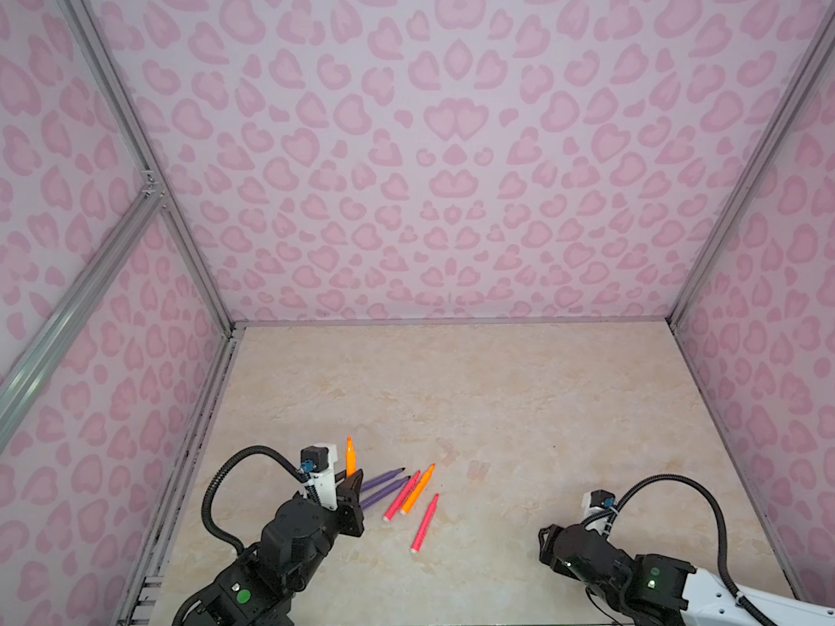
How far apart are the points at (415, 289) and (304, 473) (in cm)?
67.1
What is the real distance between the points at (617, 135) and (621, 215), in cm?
18.1
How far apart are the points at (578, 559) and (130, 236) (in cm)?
89.9
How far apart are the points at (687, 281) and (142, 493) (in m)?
1.320
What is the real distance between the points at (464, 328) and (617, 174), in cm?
49.0
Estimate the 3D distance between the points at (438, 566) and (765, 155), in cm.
99.0
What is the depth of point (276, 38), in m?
0.787
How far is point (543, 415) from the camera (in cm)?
105.1
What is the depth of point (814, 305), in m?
0.841
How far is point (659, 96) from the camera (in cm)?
85.9
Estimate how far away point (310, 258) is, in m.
1.117
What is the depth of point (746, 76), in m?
0.823
